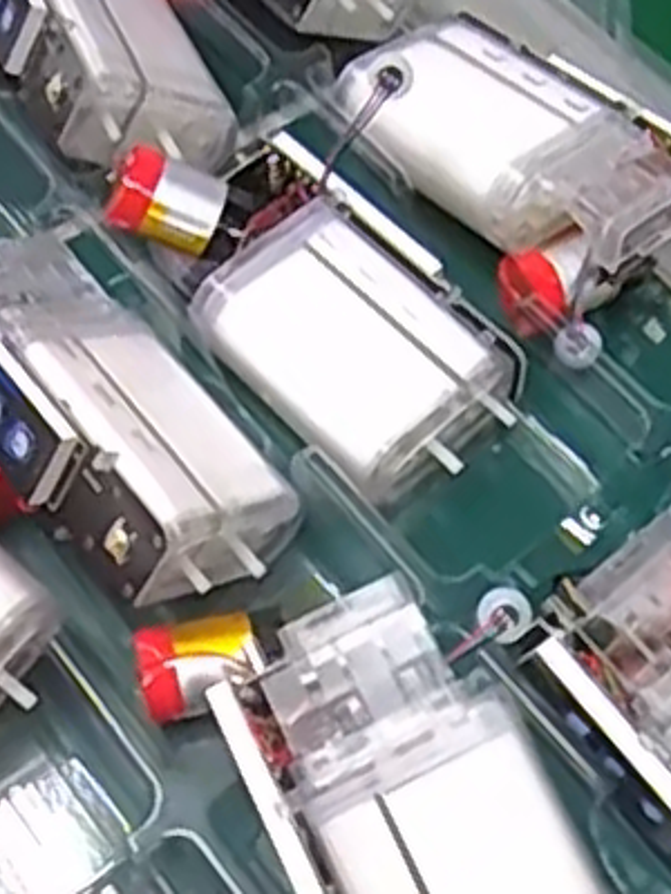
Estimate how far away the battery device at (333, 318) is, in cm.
25.8
